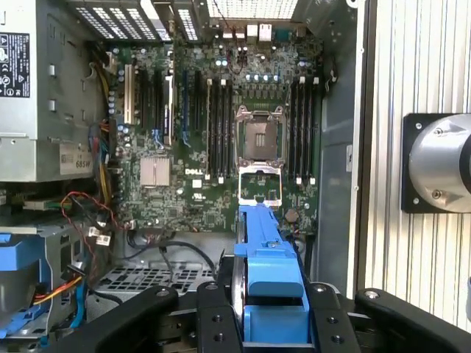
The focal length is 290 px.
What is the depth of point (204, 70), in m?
0.44
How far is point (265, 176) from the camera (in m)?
0.45
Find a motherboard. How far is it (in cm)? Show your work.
Location: (218, 118)
Edge pixels: (117, 132), (319, 135)
Span in the image = sqrt((319 - 117)**2 + (135 - 132)**2) = 202 px
Real span ~ 30.6 cm
Depth = focal length * real span / span in the image = 290 * 30.6 / 202 = 43.9 cm
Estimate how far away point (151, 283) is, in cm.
41.2
